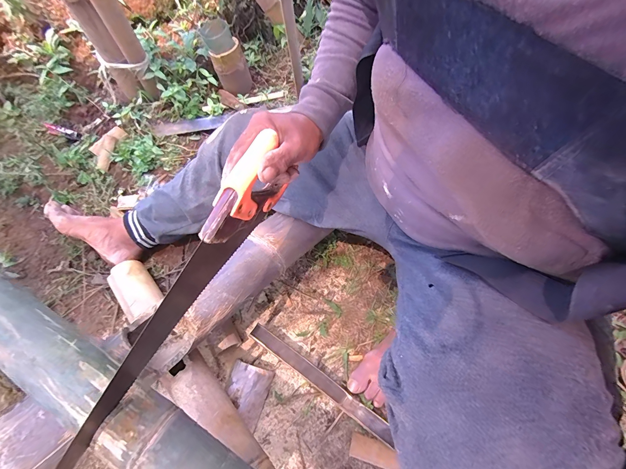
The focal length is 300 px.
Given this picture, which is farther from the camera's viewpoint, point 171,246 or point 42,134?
point 42,134

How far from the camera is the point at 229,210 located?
0.32m

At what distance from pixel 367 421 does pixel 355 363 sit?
0.09 meters

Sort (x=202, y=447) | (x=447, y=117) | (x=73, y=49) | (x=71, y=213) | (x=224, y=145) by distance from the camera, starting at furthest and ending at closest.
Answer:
(x=73, y=49) > (x=71, y=213) > (x=224, y=145) > (x=202, y=447) > (x=447, y=117)

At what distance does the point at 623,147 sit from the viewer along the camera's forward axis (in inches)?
5.06

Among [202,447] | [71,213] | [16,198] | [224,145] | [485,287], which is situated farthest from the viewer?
[16,198]

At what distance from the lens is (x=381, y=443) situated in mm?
509

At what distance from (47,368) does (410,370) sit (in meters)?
0.40

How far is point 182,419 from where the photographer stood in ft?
1.14

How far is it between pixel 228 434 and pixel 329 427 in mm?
188

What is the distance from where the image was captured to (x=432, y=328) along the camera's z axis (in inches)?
9.32

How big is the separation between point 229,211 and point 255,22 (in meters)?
0.86

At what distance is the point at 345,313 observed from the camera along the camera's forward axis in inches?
23.78

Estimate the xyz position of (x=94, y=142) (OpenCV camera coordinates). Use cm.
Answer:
(-60.6, -25.6, 82.5)

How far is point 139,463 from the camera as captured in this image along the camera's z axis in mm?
306

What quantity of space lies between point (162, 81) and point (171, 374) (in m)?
0.74

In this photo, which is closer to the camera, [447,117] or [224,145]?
[447,117]

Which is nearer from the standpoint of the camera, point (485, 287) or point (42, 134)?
point (485, 287)

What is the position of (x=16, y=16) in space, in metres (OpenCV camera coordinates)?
(-0.846, -0.622, 0.850)

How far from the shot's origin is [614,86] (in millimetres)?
124

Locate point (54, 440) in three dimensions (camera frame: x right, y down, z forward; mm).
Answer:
(-333, 265, 382)

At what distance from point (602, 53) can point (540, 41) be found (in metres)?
0.03

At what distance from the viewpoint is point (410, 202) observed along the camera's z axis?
323 millimetres
